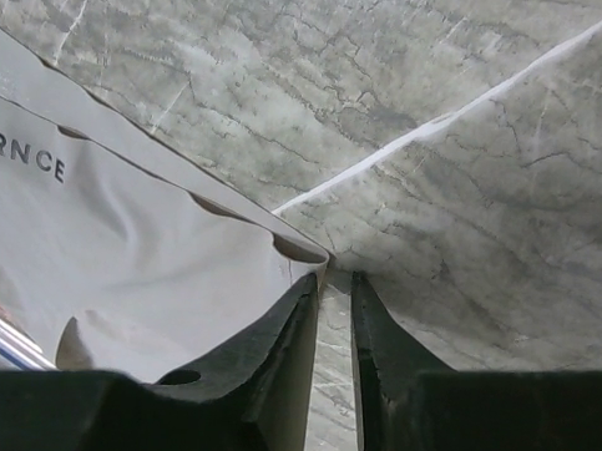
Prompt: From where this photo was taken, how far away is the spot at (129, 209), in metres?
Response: Around 0.188 metres.

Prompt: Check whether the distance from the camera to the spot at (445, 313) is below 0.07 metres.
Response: No

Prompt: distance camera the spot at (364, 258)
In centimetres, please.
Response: Looks like 14.1 centimetres.

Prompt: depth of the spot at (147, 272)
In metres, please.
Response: Maybe 0.207 metres.

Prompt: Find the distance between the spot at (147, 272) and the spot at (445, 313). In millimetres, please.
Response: About 125 millimetres.

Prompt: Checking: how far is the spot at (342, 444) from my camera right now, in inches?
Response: I'd say 8.9 inches.

